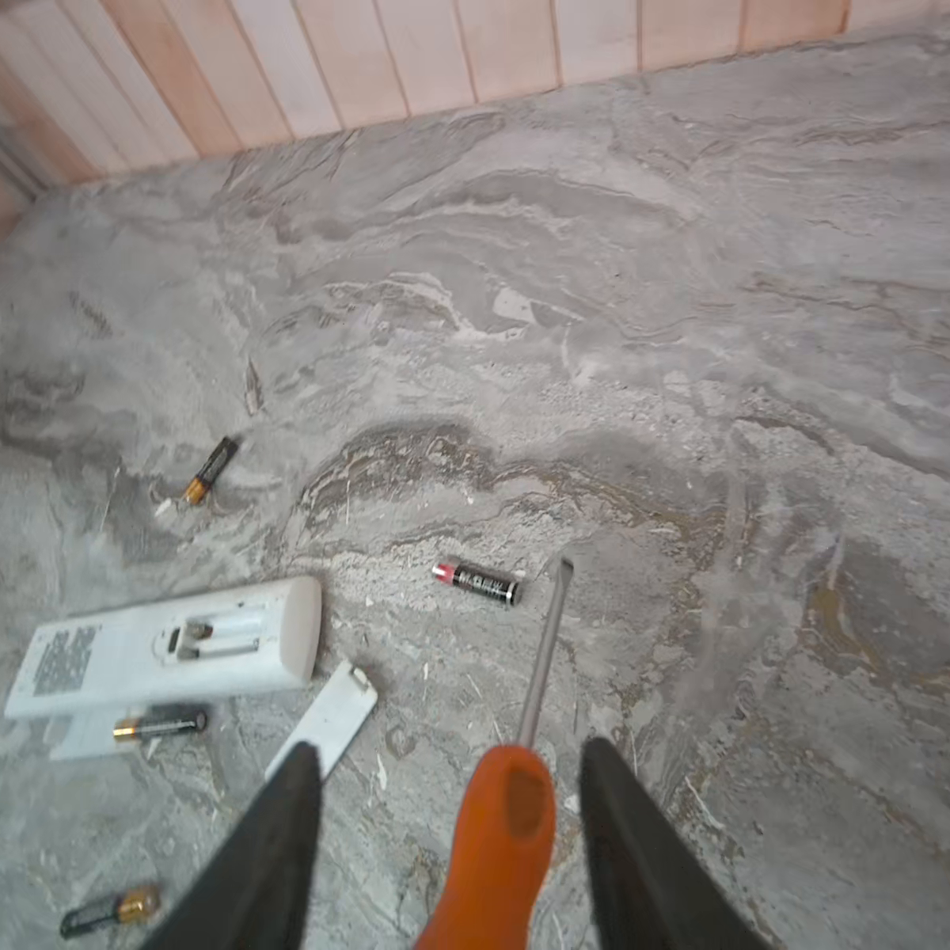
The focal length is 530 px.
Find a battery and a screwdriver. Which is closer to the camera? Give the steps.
Battery: pixel (472, 579), depth ~ 25.2 cm
Screwdriver: pixel (509, 773), depth ~ 8.2 cm
Compare the depths: 8.2 < 25.2
Closer: screwdriver
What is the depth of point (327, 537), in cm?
29.1
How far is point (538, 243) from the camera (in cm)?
34.5
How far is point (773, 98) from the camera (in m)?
0.34
